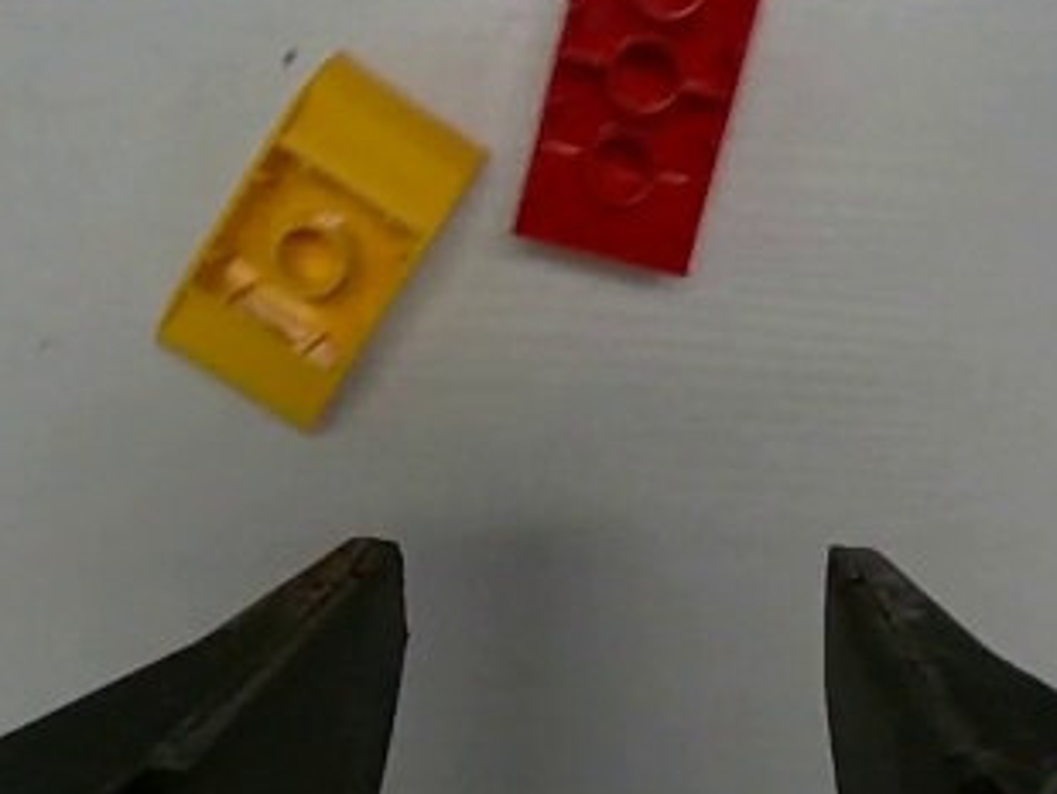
Q1. Which way sideways should the yellow lego at pixel <357, 176> move so that it sits halfway across the photo horizontally?
A1. right

Q2. Would the yellow lego at pixel <357, 176> be too wide for fingers opened to 2.6 inches?
A2. no

